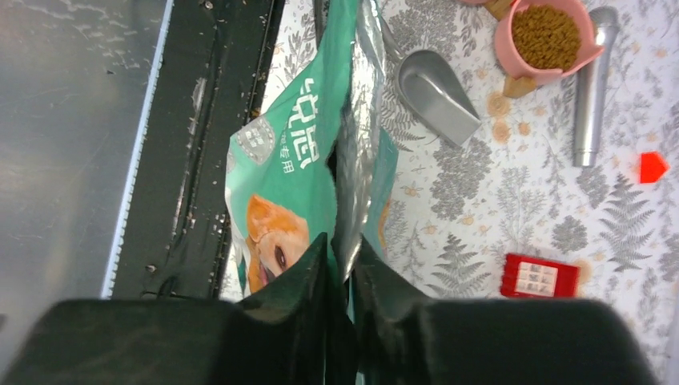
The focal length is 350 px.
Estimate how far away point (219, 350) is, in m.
0.032
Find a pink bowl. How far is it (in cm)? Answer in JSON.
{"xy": [517, 68], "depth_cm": 47.7}
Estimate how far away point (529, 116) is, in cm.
52.3
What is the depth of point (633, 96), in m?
0.550
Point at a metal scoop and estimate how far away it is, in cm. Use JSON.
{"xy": [430, 88], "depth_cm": 49.6}
